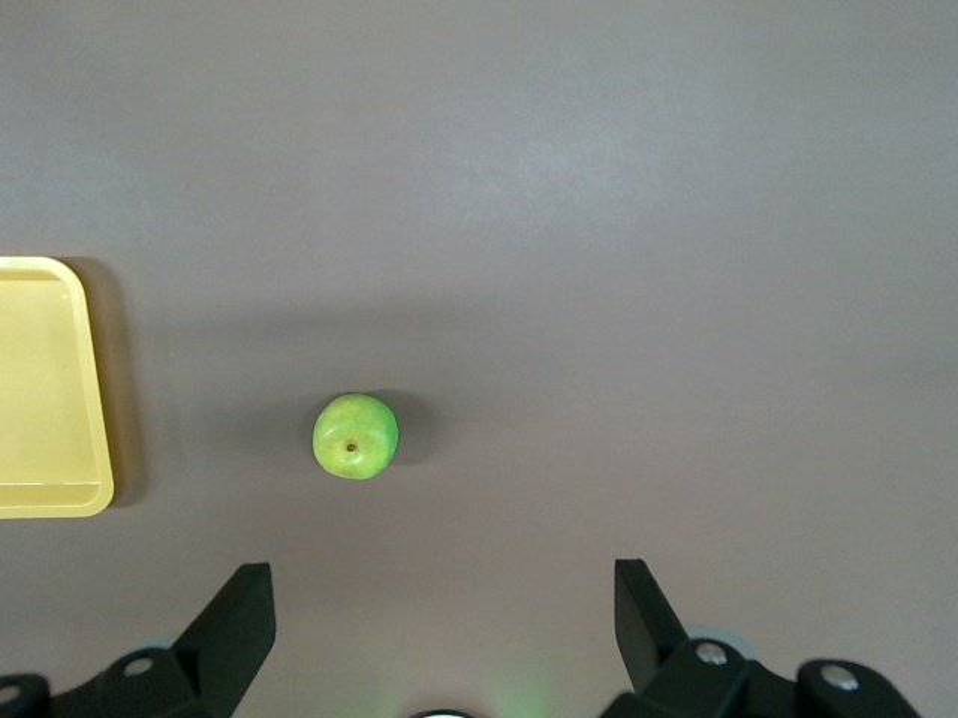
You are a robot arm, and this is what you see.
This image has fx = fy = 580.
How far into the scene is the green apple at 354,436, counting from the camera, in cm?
About 53.6 cm.
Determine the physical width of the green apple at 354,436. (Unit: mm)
Roughly 79 mm.
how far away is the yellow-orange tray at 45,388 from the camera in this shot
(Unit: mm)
Roughly 586 mm from the viewpoint.
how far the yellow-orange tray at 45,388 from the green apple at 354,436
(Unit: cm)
33.4 cm or so.
